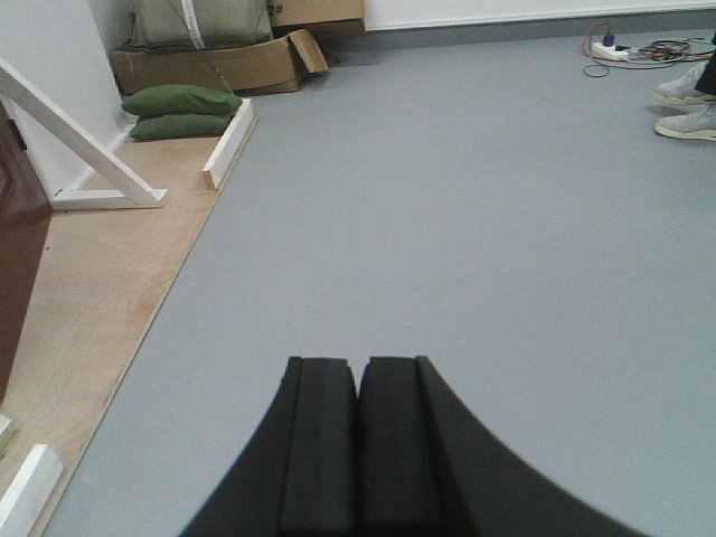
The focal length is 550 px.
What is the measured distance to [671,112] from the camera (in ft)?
7.310

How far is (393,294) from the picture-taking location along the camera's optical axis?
4.918ft

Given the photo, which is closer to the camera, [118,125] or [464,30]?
[118,125]

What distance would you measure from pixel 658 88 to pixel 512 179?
2.632 feet

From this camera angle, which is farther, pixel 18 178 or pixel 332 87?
pixel 332 87

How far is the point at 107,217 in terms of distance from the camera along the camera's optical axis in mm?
1926

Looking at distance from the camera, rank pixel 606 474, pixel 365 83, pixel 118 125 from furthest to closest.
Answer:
pixel 365 83
pixel 118 125
pixel 606 474

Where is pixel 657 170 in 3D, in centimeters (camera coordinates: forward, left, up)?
(187.6, -100.5, 26.6)

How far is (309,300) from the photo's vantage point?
151.1 cm

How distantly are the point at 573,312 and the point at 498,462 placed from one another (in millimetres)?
1390

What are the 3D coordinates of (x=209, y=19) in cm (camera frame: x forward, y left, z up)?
(254.8, 67.1, 105.0)

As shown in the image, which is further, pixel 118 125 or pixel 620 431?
pixel 118 125

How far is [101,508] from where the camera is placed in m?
1.076

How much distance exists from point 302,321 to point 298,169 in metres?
0.847

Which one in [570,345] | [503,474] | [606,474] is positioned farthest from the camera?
[570,345]

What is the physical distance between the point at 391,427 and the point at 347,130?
232.2 cm

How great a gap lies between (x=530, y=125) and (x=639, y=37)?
121.2 cm

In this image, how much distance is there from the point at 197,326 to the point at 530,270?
0.910 meters

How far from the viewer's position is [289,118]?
2.528 meters

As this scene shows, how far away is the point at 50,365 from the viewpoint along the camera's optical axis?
1374 mm

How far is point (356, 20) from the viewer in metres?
2.801

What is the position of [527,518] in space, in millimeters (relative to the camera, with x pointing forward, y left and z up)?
(81, -25, -39)

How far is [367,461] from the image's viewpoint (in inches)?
4.12
